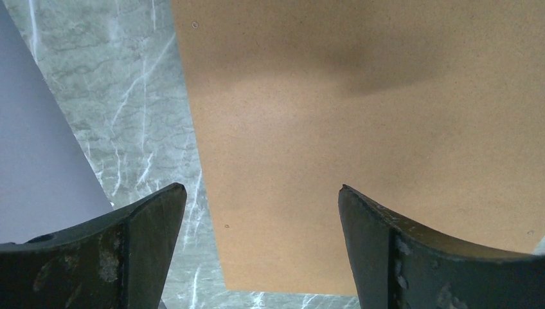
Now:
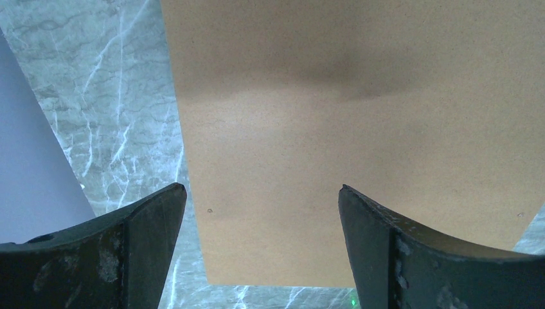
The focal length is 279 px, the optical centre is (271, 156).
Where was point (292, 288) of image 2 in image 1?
[305, 295]
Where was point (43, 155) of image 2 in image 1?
[78, 178]
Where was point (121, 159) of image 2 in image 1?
[145, 181]
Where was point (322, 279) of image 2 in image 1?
[333, 287]
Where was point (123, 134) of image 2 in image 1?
[147, 160]
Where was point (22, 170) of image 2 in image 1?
[60, 190]
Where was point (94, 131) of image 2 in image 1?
[121, 157]
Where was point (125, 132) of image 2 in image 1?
[149, 158]
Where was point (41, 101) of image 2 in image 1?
[76, 133]
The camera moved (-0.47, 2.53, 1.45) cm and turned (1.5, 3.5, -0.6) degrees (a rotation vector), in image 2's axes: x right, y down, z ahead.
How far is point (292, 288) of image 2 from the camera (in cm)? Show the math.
In image 1: (305, 295)
Lens distortion: small
With the camera's turn undone = (305, 295) rotated by (-1.5, -3.5, 0.6) degrees = (287, 304)
Shift in y = 304 − 288 = 16 px
Pixels from centre = 304 − 156 = 148 px
Depth = (focal length × move down − pixels from centre × move ahead) ÷ shift = (279 × 2.53 − 148 × 1.45) ÷ 16 = (705.87 − 214.6) ÷ 16 = 491.27 ÷ 16 = 30.7 cm
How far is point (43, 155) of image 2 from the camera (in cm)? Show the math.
In image 1: (78, 178)
Lens distortion: small
With the camera's turn undone = (78, 178) rotated by (-1.5, -3.5, 0.6) degrees = (51, 184)
Shift in y = 184 − 155 = 29 px
Pixels from centre = 184 − 156 = 28 px
Depth = (focal length × move down − pixels from centre × move ahead) ÷ shift = (279 × 2.53 − 28 × 1.45) ÷ 29 = (705.87 − 40.6) ÷ 29 = 665.27 ÷ 29 = 22.9 cm
